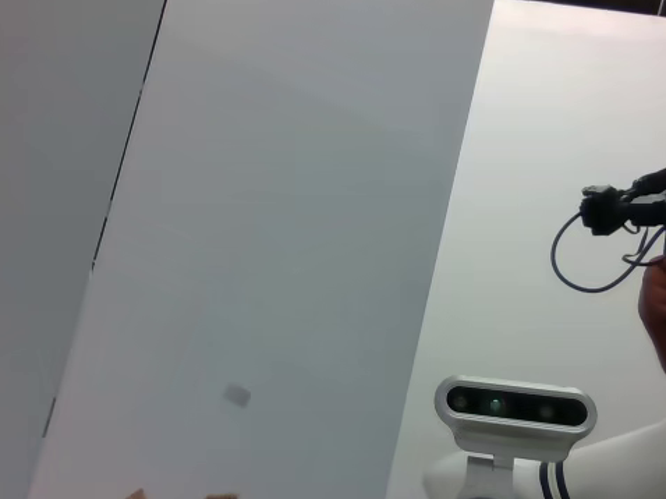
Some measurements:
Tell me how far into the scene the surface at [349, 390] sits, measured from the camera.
Approx. 1019 millimeters.
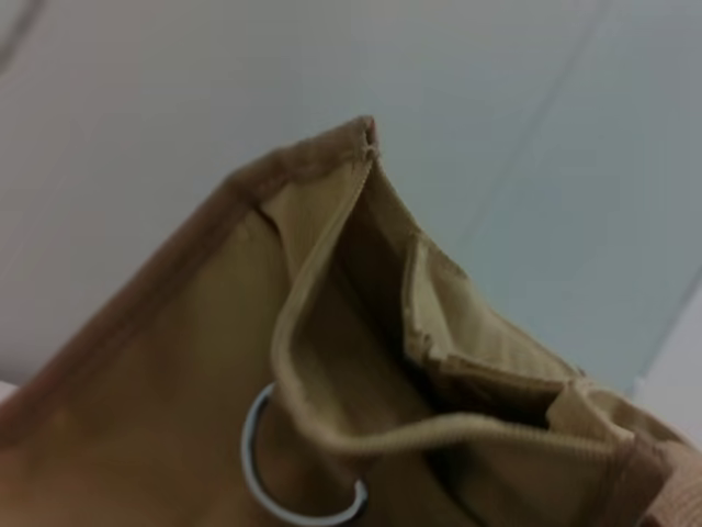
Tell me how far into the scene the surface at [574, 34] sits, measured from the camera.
Approx. 622 millimeters.
